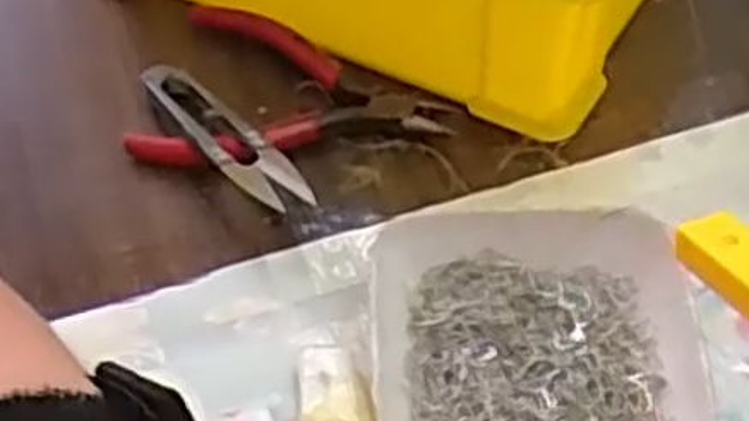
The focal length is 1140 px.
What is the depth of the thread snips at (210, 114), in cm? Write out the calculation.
Edges: (152, 67), (310, 208)
Physical span ~ 7.8 cm
Span in pixels = sqrt((310 - 152)**2 + (208 - 67)**2) = 212 px
Depth = focal length * physical span / span in pixels = 1140 * 7.8 / 212 = 41.9 cm
